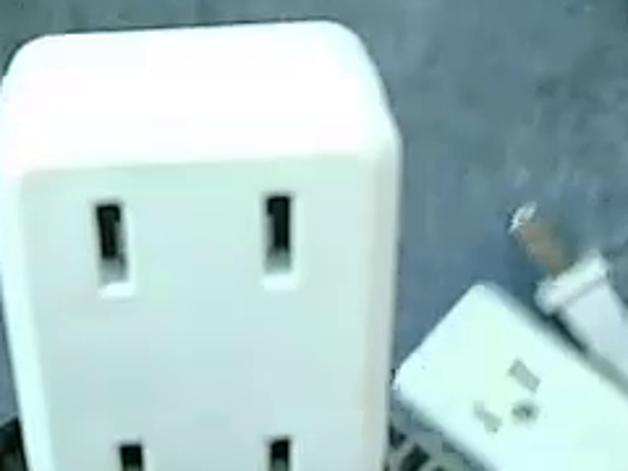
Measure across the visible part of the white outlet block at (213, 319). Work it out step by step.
Real span: about 3.4 cm
Edges: (9, 331), (391, 310)
Apparent span = sqrt((391 - 9)^2 + (331 - 310)^2) = 383 px
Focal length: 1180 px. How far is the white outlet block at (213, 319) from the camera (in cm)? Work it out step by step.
Depth = focal length * real span / apparent span = 1180 * 3.4 / 383 = 10.5 cm
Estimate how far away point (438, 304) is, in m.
0.260
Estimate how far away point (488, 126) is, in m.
0.252
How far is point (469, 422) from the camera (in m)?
0.252
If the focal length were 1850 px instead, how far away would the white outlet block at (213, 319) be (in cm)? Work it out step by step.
Depth = focal length * real span / apparent span = 1850 * 3.4 / 383 = 16.4 cm
